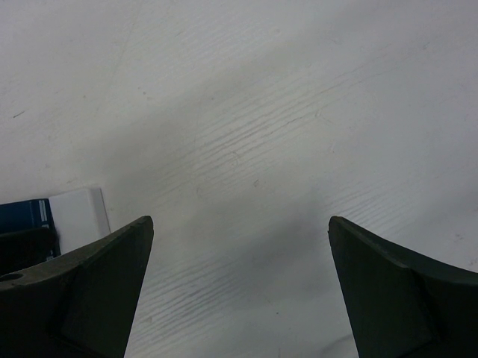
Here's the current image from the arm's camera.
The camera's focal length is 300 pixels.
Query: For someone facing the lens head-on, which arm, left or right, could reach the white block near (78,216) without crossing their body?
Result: Right.
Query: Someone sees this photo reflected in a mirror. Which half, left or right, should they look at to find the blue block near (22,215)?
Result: Right.
